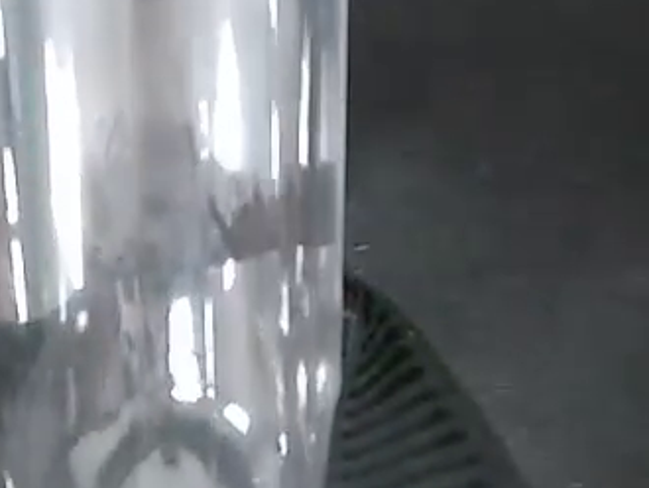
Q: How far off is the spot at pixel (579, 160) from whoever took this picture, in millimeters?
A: 149 mm
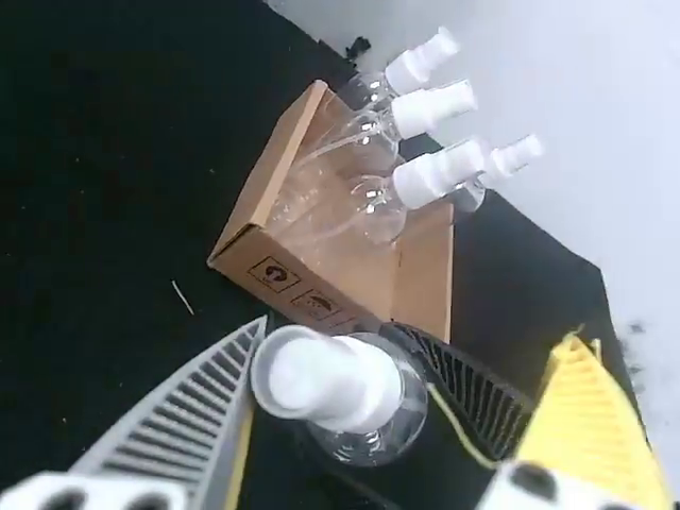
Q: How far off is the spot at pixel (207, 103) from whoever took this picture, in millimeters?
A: 341 mm
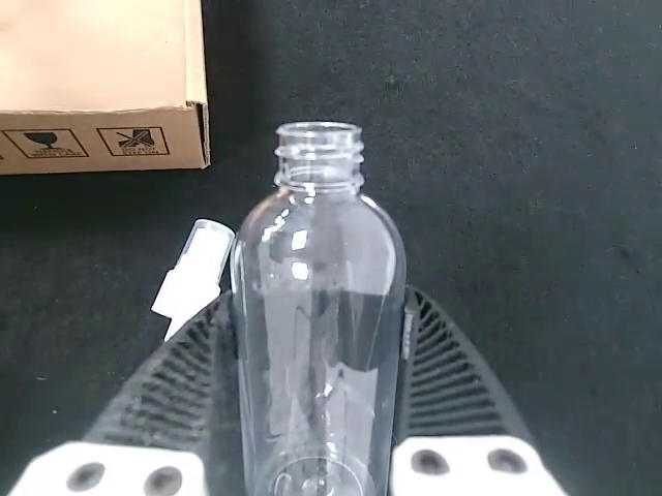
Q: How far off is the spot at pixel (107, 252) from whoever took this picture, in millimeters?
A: 197 mm
